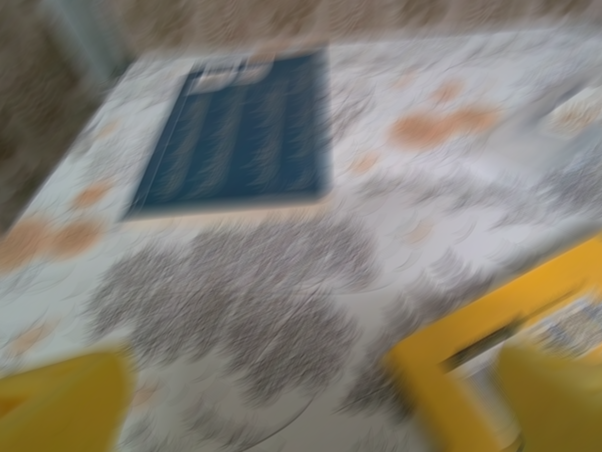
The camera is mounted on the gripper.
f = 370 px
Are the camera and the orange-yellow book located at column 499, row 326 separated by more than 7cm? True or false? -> true
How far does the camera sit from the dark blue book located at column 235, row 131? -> 26.5cm
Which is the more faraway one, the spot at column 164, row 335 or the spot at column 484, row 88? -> the spot at column 484, row 88
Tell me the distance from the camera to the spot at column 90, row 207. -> 24.7cm
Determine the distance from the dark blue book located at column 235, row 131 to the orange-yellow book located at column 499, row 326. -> 20.6cm
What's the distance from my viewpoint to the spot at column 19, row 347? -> 18.6cm
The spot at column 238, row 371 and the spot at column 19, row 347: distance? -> 11.8cm
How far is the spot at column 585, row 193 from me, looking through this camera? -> 20.7cm
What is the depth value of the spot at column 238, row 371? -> 16.6cm
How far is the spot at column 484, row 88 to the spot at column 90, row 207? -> 30.5cm
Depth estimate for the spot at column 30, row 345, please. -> 18.6cm
